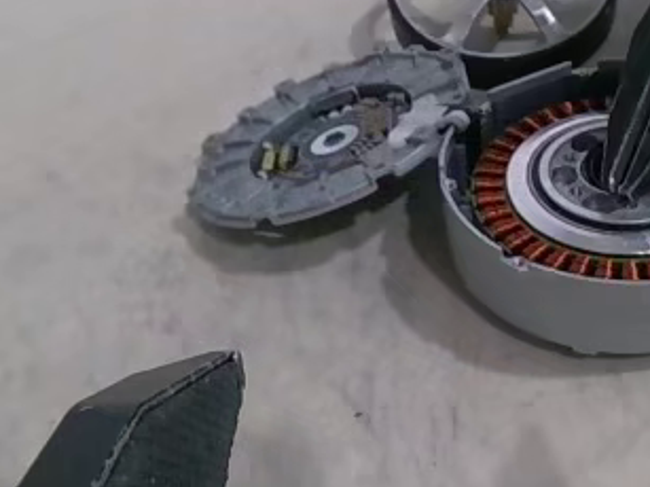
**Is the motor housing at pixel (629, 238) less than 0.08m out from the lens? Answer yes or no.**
no

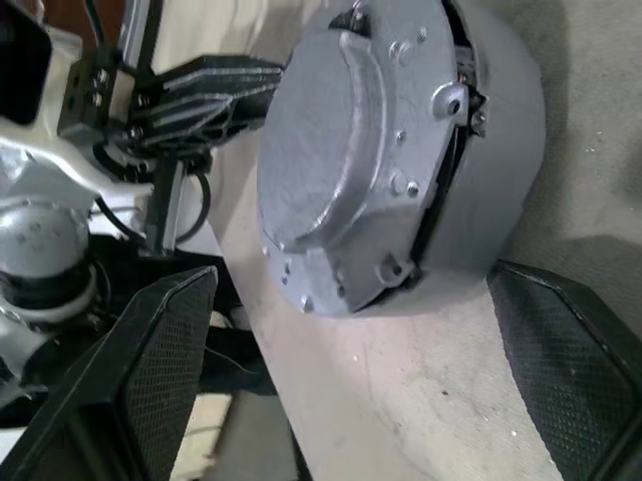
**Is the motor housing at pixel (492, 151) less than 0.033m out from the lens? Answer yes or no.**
no

